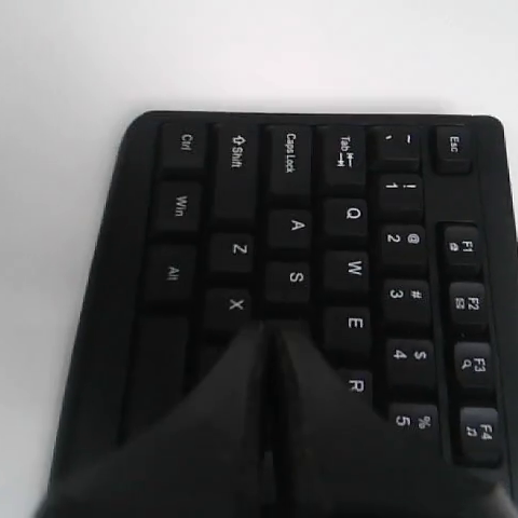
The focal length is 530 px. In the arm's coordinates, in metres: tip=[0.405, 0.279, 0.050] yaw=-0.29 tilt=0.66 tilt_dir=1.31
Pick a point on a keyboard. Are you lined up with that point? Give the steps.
Keyboard: at (362, 231)
Spot straight below the gripper: (267, 392)
Gap right in the image ~ 0.030 m
Gap up in the image ~ 0.052 m
Image right, in the arm's axes = (cos(yaw), sin(yaw)) = (cos(-0.29), sin(-0.29)) = (0.958, -0.286)
Image up, in the arm's axes = (-sin(yaw), cos(yaw)) = (0.286, 0.958)
Move = gap right * image right + gap up * image up = 0.030 * (0.958, -0.286) + 0.052 * (0.286, 0.958) = (0.044, 0.041) m
New position = tip + move = (0.405, 0.279) + (0.044, 0.041) = (0.449, 0.320) m
Distance to move = sqrt(0.044**2 + 0.041**2) = 0.060 m
Lined up (within 0.02 m)? 0.060 >= 0.02, so no
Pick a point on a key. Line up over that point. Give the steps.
Key: at (234, 209)
Spot straight below the gripper: (267, 392)
Gap right in the image ~ -0.012 m
Gap up in the image ~ 0.059 m
Image right, in the arm's axes = (cos(yaw), sin(yaw)) = (cos(-0.29), sin(-0.29)) = (0.958, -0.286)
Image up, in the arm's axes = (-sin(yaw), cos(yaw)) = (0.286, 0.958)
Move = gap right * image right + gap up * image up = -0.012 * (0.958, -0.286) + 0.059 * (0.286, 0.958) = (0.005, 0.060) m
New position = tip + move = (0.405, 0.279) + (0.005, 0.060) = (0.410, 0.339) m
Distance to move = sqrt(0.005**2 + 0.060**2) = 0.060 m
Lined up before moving (within 0.02 m)? 0.060 >= 0.02, so no
